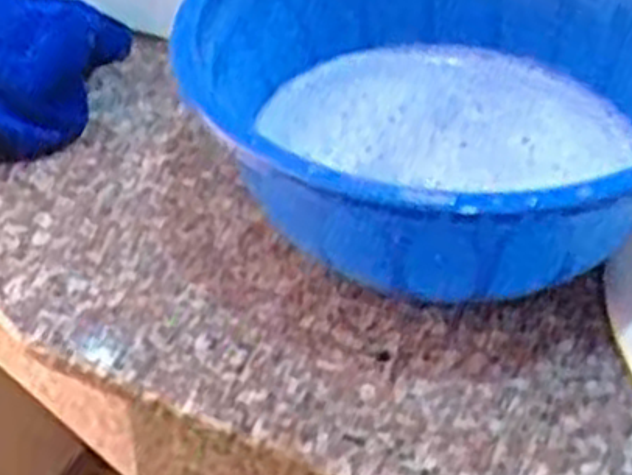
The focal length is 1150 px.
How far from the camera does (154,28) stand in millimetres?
850

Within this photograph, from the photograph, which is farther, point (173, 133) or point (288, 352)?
point (173, 133)

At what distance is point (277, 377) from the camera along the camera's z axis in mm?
591

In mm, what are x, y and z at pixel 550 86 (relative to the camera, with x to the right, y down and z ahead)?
(148, -96, 718)

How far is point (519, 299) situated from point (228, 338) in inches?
6.24

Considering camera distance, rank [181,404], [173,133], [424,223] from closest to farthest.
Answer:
[424,223] < [181,404] < [173,133]

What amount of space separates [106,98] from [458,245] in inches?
12.32

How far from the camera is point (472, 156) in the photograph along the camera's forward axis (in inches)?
26.37

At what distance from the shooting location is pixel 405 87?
717 mm

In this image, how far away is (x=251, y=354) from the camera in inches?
23.64

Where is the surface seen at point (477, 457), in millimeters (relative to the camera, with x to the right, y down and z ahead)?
(79, 107, 555)

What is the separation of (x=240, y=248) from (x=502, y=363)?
0.532ft

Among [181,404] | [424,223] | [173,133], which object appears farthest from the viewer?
[173,133]

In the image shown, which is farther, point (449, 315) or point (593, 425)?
point (449, 315)

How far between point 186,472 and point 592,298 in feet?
0.799

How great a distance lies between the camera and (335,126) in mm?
681

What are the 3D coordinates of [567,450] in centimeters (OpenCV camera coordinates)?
(12.3, 10.4, 55.5)

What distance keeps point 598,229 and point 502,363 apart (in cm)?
9.7

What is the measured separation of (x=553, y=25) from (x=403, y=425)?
11.44 inches

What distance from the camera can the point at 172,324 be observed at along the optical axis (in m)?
0.615

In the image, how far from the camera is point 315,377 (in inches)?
23.25

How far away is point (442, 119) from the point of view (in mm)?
701
